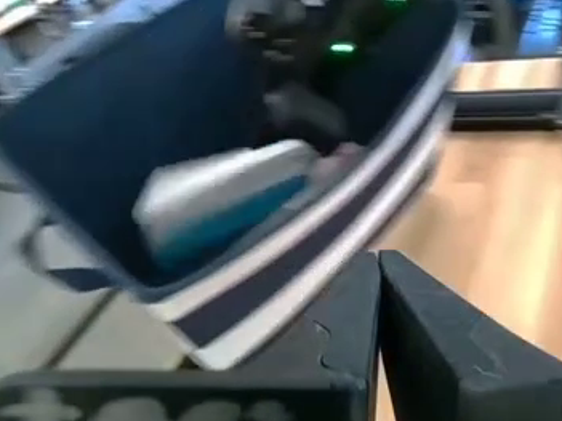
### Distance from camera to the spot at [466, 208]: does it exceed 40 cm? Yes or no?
yes

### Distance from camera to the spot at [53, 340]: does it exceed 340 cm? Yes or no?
no

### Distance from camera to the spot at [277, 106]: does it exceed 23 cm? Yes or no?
yes

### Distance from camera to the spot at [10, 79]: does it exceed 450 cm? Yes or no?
no

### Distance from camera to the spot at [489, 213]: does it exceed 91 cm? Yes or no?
no

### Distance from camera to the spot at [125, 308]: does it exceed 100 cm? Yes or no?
yes

